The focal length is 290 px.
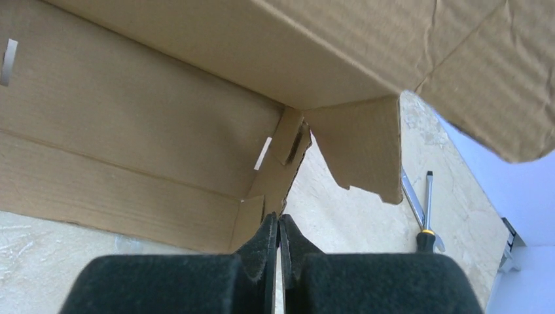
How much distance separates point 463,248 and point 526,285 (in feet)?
0.501

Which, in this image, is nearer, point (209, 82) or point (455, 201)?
point (209, 82)

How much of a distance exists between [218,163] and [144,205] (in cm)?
6.2

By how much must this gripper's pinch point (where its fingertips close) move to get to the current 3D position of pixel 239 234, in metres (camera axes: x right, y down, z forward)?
(-0.030, 0.020, 0.067)

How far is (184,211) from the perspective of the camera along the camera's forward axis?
0.709 ft

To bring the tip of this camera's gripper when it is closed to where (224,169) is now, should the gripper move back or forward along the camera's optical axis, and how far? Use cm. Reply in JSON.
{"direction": "forward", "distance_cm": 7.4}

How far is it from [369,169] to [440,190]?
1.146 ft

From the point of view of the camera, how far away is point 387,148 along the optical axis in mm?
111

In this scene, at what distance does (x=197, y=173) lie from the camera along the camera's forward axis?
0.217 m

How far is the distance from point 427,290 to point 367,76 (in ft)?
0.231

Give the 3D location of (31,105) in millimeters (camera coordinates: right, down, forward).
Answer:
(-160, -35, 179)

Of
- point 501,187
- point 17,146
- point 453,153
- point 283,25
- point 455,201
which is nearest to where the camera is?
point 283,25

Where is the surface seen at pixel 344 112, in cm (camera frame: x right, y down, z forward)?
(2.8, -2.1, 12.8)

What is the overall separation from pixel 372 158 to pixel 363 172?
1.2cm

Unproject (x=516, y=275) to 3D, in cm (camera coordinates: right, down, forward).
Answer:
(39.0, 19.2, 46.9)

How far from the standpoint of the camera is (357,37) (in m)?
0.081

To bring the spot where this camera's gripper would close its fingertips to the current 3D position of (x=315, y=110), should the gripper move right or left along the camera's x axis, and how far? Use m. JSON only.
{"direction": "right", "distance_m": 0.020}

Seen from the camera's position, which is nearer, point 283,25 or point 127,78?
point 283,25

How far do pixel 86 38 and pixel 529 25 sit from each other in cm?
22.3

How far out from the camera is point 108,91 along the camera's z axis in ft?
0.624

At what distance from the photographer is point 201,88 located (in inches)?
8.05

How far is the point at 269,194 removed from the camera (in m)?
0.189

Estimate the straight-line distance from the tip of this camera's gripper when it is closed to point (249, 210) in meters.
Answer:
0.066

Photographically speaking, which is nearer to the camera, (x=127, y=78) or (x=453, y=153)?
(x=127, y=78)

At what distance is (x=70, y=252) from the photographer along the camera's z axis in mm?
187

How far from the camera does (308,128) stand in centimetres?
17.6

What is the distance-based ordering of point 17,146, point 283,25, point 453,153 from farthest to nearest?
point 453,153 > point 17,146 > point 283,25
